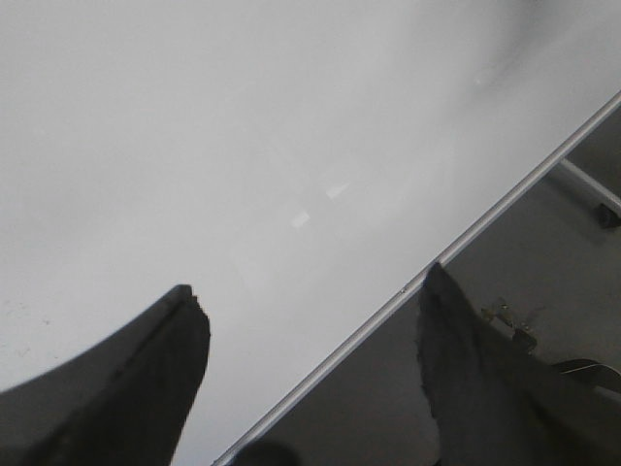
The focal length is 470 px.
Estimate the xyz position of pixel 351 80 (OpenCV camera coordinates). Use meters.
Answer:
(0.032, -0.104, 0.378)

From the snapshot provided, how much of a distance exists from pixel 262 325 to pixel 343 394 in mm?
764

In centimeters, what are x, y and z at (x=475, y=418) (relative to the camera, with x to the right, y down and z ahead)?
(3.1, 3.9, 9.1)

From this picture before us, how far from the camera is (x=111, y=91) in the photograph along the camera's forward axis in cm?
29.7

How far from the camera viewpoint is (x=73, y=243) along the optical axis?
1.038ft

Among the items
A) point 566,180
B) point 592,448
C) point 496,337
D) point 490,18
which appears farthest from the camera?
point 566,180

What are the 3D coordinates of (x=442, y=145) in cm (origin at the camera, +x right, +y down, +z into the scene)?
(12.4, -6.2, 45.0)

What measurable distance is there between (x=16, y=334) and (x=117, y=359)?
289 millimetres

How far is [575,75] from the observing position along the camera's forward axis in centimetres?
50.5

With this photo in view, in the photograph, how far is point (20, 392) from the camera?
2.89 inches

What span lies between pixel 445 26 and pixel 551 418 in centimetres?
38.7

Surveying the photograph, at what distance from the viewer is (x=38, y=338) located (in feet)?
1.070

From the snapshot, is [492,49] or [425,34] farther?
[492,49]

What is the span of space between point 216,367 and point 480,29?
374 mm

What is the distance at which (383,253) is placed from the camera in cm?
46.4

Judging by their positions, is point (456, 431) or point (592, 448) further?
point (456, 431)

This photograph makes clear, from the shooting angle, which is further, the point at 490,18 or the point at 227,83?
the point at 490,18

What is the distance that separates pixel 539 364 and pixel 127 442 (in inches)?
2.90

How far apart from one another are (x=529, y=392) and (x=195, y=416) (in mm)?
398

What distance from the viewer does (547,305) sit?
1135mm

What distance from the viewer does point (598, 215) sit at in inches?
47.38

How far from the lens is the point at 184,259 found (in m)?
0.362

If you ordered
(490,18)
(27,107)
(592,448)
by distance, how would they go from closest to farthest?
(592,448), (27,107), (490,18)
